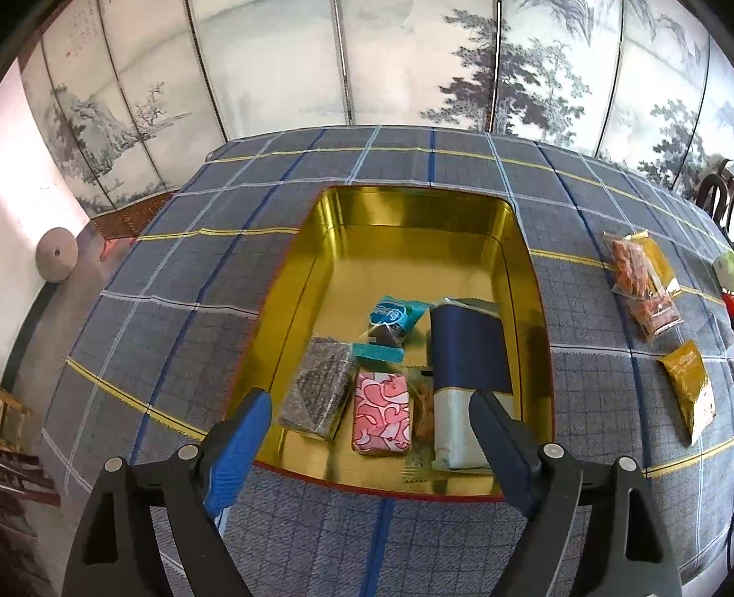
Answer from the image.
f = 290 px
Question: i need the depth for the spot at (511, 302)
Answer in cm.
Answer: 22.0

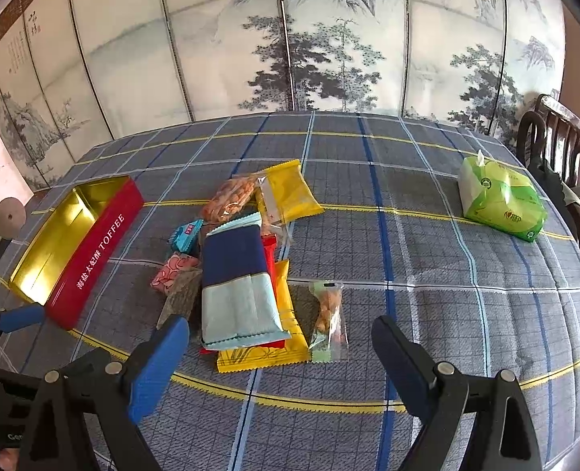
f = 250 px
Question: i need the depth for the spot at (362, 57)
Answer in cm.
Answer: 76.0

